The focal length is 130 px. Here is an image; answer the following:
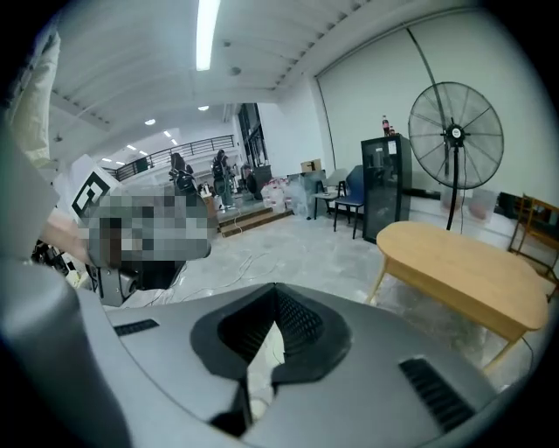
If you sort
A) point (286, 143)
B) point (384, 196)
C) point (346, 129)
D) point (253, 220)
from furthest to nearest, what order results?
point (286, 143) > point (253, 220) > point (346, 129) > point (384, 196)

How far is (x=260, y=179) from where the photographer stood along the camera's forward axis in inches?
127.41

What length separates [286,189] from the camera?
2634 mm

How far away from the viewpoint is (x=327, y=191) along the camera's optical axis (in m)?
2.263

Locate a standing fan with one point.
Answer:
(454, 136)

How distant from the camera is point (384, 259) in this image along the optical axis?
1.799 ft

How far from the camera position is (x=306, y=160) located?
2.551 meters

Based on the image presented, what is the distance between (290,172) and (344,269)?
2.717 metres

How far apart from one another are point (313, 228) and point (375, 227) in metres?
0.868

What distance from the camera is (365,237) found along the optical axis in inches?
51.53

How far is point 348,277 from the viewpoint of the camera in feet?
3.045

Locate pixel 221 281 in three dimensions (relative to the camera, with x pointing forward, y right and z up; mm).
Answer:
(1166, -554, -597)

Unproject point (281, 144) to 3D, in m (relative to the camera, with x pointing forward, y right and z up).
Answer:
(3.119, 0.097, 1.946)

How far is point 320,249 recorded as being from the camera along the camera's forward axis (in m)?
1.382

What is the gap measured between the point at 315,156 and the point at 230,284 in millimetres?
2430

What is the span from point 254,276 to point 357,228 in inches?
56.41

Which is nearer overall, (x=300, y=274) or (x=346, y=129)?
(x=300, y=274)

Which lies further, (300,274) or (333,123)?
(333,123)
